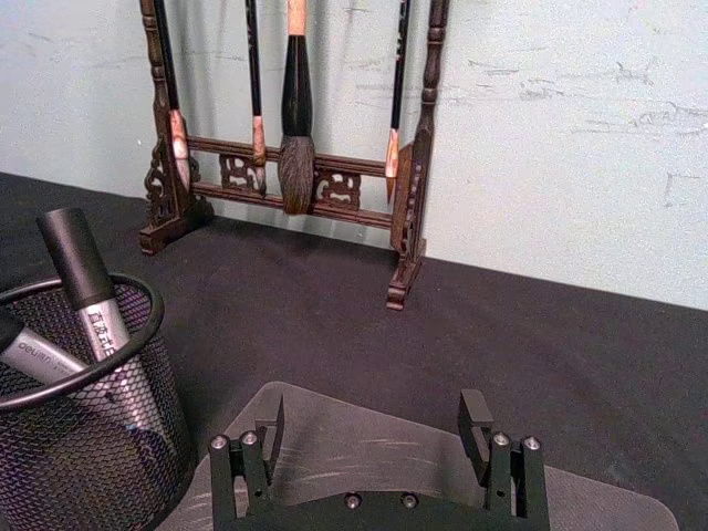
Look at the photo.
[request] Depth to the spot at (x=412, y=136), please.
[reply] Approximately 38.9 cm
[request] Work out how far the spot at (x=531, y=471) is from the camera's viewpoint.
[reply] Approximately 12.7 cm
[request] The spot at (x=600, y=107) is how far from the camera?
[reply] Approximately 33.0 cm
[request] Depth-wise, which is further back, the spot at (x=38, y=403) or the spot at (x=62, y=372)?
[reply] The spot at (x=62, y=372)
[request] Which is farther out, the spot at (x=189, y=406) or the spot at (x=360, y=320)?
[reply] The spot at (x=360, y=320)
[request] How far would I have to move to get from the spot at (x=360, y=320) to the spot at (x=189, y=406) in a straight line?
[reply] Approximately 13.9 cm
